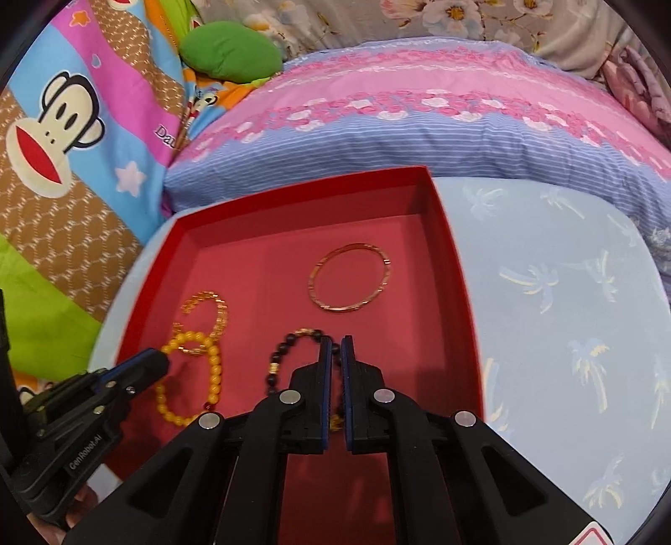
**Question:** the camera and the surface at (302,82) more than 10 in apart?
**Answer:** Yes.

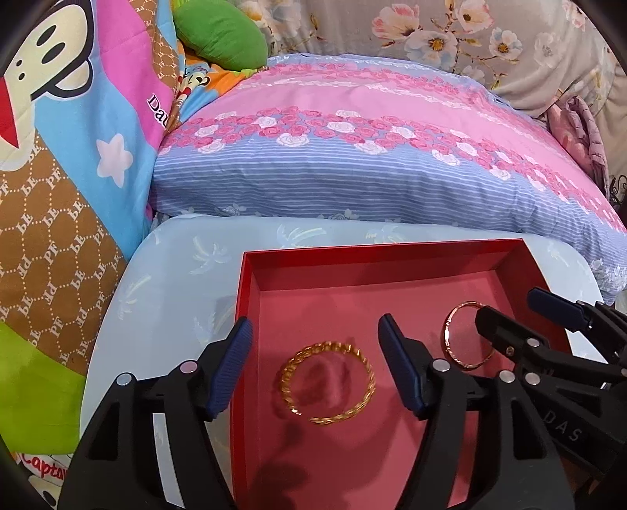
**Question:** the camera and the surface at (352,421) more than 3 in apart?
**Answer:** Yes.

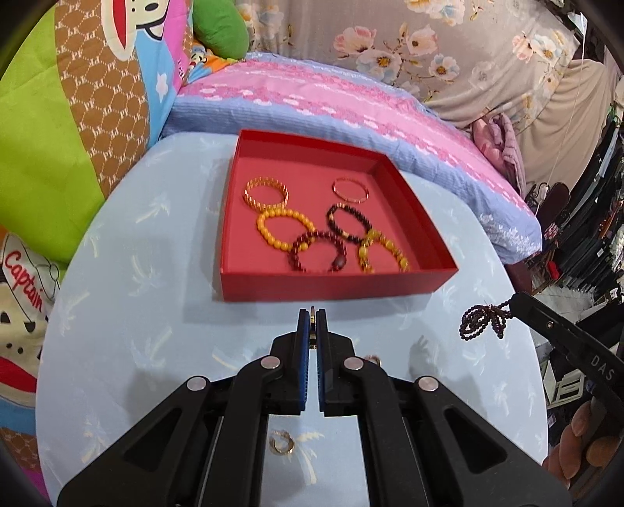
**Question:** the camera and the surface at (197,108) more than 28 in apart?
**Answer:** No.

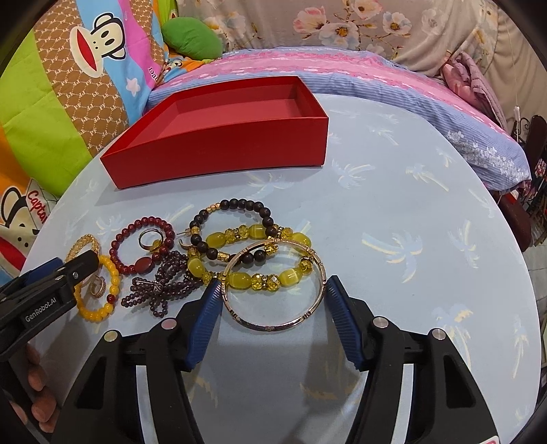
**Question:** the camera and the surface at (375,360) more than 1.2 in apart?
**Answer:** Yes.

